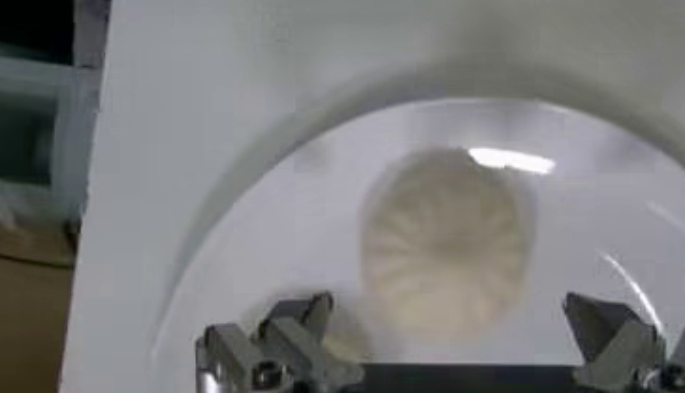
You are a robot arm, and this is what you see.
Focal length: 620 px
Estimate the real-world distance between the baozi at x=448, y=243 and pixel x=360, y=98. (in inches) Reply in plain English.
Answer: The real-world distance between the baozi at x=448, y=243 and pixel x=360, y=98 is approximately 3.5 in.
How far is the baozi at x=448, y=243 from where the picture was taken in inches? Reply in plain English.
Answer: In camera coordinates, the baozi at x=448, y=243 has a depth of 12.2 in.
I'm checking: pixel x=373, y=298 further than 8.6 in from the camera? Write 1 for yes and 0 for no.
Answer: 1
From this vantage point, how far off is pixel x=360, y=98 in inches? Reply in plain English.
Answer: Pixel x=360, y=98 lies at roughly 12.7 in from the camera.
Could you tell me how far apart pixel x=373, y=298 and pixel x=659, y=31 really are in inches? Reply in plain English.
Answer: The 3D distance between pixel x=373, y=298 and pixel x=659, y=31 comes to 8.2 in.
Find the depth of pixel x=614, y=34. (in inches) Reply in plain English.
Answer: The distance between the lens and pixel x=614, y=34 is 12.2 in.
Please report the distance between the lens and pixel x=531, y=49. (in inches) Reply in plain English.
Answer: Relative to the camera, pixel x=531, y=49 sits at a depth of 12.4 in.
